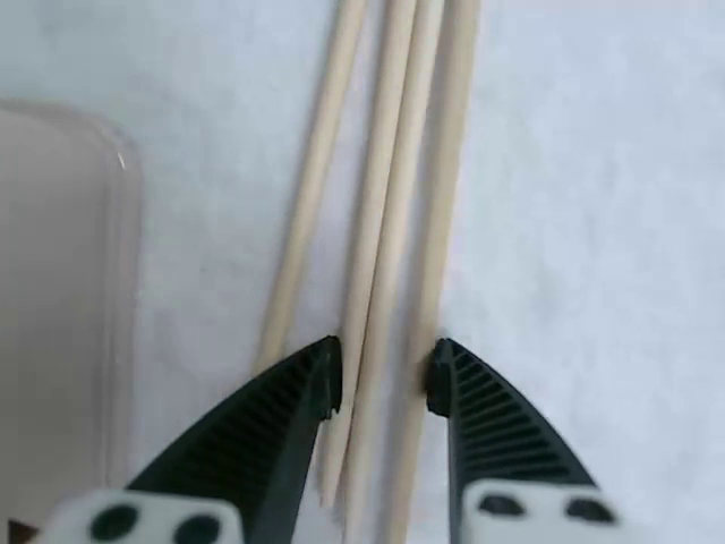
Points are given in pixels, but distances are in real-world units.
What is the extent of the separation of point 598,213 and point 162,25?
127mm

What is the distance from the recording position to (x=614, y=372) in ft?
0.469

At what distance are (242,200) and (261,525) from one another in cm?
9.1

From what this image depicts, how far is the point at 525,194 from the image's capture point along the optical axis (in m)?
0.136

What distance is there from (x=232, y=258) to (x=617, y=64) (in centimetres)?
11.4

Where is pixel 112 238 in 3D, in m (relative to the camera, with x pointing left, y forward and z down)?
(0.071, 0.150, -0.008)

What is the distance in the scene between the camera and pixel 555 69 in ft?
0.425

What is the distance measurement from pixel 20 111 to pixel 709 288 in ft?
0.640

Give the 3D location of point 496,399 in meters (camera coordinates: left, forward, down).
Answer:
(-0.029, 0.106, 0.028)

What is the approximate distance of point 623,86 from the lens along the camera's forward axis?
128 mm

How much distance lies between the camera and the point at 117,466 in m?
0.168

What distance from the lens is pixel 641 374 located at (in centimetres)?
14.2

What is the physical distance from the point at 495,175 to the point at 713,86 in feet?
0.182

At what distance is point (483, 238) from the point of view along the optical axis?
14.0 centimetres

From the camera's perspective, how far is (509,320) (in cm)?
14.3

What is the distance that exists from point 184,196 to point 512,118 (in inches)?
3.65

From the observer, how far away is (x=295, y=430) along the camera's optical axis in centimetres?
10.1

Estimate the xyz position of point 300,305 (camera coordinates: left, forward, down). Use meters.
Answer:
(0.016, 0.150, 0.012)
